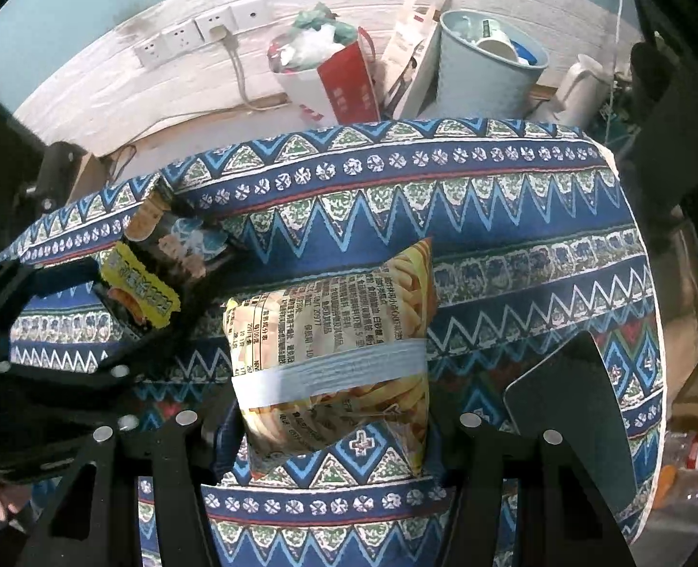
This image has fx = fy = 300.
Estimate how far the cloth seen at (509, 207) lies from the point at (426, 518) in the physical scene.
20.5 centimetres

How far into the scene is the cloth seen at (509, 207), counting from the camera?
17.4 centimetres

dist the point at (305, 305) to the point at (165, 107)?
87.0 centimetres

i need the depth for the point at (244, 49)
50.7 centimetres

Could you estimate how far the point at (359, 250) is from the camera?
17.6 centimetres

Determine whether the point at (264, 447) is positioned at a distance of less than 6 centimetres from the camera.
no

